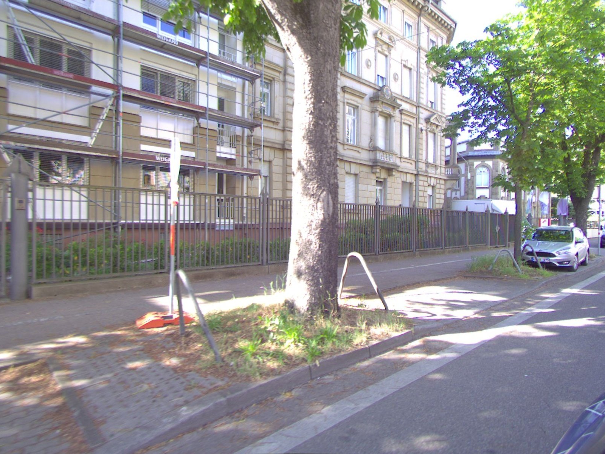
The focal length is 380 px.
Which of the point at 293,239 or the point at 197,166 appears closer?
the point at 293,239

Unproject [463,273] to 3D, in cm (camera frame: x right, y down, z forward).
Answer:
(463, 130, 1091)

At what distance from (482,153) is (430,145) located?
12.9 meters

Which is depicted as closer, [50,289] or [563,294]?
[50,289]

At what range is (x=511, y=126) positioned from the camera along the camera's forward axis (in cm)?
1295

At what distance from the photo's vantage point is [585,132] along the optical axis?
19.8 metres

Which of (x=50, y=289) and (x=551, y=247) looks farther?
(x=551, y=247)

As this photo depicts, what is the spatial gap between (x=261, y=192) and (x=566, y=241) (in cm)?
1077

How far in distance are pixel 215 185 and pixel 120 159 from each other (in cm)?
433

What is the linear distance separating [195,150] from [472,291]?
36.2ft

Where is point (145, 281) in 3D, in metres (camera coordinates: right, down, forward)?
(-3.21, 1.07, 7.62)

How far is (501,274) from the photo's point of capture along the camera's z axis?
35.1 ft

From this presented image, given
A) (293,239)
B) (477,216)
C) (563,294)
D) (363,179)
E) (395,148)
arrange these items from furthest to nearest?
(395,148), (363,179), (477,216), (563,294), (293,239)

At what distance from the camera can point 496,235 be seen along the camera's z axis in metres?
21.3

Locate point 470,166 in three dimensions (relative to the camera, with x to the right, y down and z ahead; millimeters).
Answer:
(16902, -5841, 37996)

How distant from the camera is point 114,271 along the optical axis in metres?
7.83

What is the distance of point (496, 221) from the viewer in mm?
21254

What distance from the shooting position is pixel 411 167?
2578 centimetres

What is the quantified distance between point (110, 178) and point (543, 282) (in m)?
13.4

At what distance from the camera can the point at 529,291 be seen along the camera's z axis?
8.85 m

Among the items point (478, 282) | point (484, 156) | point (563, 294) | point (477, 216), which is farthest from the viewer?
point (484, 156)

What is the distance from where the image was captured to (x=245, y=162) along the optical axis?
54.2 feet

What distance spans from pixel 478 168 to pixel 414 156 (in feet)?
51.2
